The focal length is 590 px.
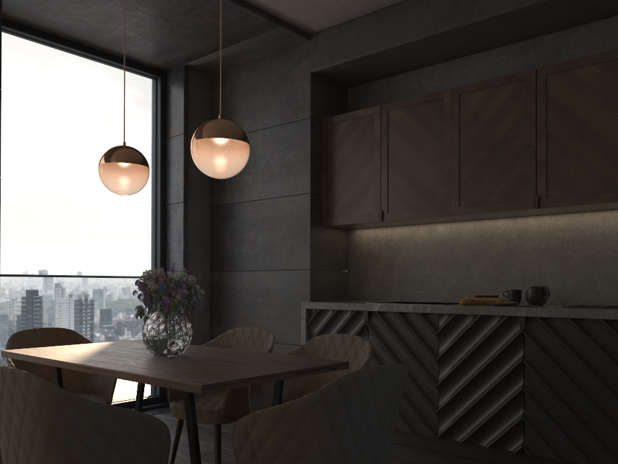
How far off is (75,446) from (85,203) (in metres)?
3.41

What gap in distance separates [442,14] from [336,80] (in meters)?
1.12

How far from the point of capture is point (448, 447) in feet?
12.0

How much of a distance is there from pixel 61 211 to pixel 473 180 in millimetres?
3098

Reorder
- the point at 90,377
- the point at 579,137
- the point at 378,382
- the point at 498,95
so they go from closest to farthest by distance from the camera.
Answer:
1. the point at 378,382
2. the point at 90,377
3. the point at 579,137
4. the point at 498,95

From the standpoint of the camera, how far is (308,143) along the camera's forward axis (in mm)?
4704

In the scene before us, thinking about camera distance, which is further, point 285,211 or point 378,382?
point 285,211

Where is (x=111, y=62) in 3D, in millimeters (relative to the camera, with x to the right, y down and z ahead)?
(-1651, -1411, 5015)

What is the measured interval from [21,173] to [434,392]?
11.0ft

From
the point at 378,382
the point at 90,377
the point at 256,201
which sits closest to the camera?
the point at 378,382

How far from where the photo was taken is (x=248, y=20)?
442 centimetres

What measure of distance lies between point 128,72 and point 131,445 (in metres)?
4.10

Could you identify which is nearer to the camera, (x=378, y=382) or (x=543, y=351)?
(x=378, y=382)

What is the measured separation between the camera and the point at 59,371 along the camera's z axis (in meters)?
2.65

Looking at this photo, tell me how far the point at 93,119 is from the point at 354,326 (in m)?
2.71

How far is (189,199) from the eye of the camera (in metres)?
5.23

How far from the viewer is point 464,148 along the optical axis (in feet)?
13.1

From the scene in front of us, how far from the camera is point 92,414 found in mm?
1662

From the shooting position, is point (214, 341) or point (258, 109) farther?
point (258, 109)

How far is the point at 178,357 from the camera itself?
2454 mm

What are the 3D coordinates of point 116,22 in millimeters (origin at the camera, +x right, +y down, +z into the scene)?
(-1415, -1530, 4441)

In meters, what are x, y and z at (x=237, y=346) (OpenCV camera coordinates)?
(-0.41, 0.66, 3.36)

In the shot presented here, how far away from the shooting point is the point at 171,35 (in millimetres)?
4660
